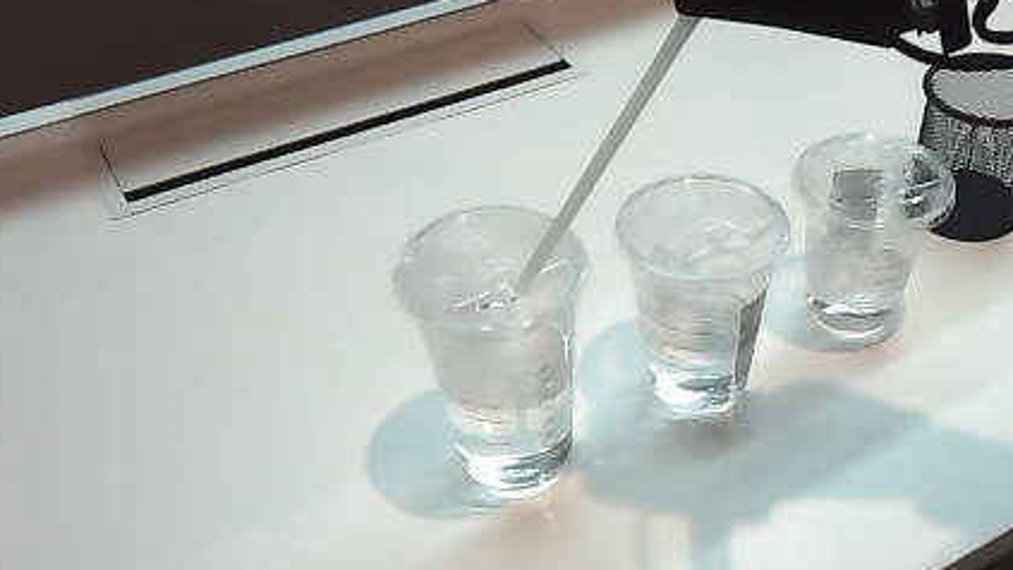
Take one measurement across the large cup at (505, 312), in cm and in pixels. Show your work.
True size ~ 15.5 cm
Edge pixels: (467, 209), (561, 463)
Apparent size = sqrt((561 - 467)**2 + (463 - 209)**2) = 271 px
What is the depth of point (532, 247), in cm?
54.6
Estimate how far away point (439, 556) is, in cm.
59.7
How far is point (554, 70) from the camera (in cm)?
94.3
